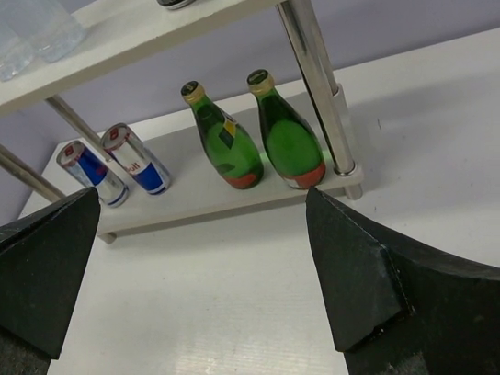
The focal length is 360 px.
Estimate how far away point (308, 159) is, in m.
0.456
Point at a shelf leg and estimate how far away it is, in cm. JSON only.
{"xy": [296, 11], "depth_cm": 31.0}
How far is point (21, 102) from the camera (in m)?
0.413
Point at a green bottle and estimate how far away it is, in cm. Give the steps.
Location: (231, 150)
Edge pixels: (203, 146), (237, 123)
Size in the image = √((237 − 203)² + (146 − 123)²) = 41 px
Actual size ≈ 5.5 cm
Depth = focal length × actual size ÷ size in the image = 360 × 5.5 ÷ 41 = 48.3 cm
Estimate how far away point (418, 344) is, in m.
0.067
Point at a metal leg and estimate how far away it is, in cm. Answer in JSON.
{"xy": [65, 112], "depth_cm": 67.3}
